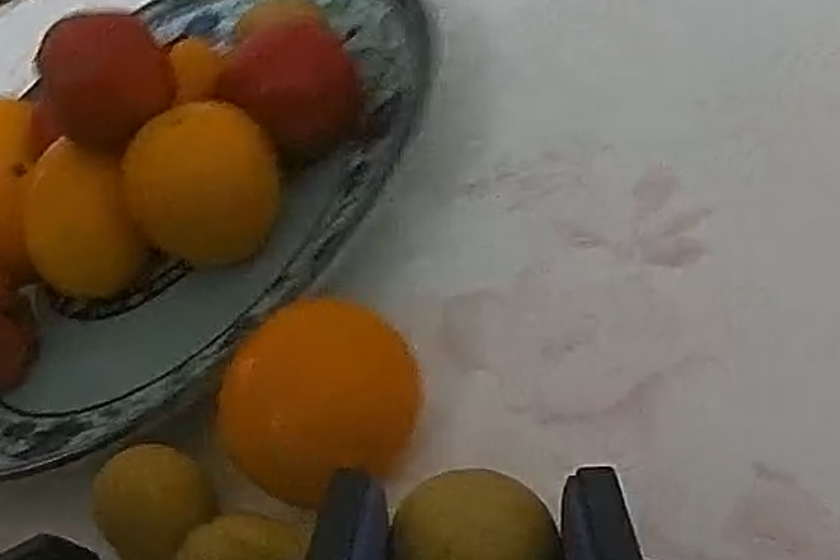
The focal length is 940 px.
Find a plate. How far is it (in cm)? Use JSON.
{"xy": [120, 364], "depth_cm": 19.4}
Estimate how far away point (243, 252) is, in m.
0.194
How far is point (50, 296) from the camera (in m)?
0.221
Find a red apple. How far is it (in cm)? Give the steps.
Pixel: (289, 77)
Opposite edges: (249, 36), (347, 135)
Apparent span = sqrt((347 - 249)**2 + (135 - 36)**2) = 139 px
Physical span ~ 3.1 cm
Depth = focal length * physical span / apparent span = 940 * 3.1 / 139 = 21.0 cm
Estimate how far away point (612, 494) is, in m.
0.112
